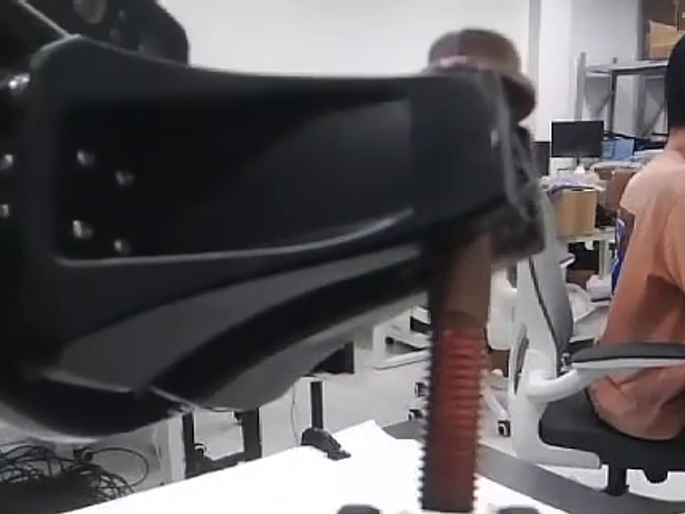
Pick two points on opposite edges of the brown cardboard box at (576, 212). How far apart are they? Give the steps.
True size ≈ 21.2 cm
Edges: (576, 190), (576, 236)
Size in pixels = 236 - 190 = 46 px
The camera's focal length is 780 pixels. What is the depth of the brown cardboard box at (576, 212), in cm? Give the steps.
Depth = focal length * true size / size in pixels = 780 * 21.2 / 46 = 359.5 cm
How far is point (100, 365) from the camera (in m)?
0.125
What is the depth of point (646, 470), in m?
1.853
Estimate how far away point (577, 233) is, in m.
3.671
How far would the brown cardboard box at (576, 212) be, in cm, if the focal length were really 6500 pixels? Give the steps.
Depth = focal length * true size / size in pixels = 6500 * 21.2 / 46 = 2995.7 cm
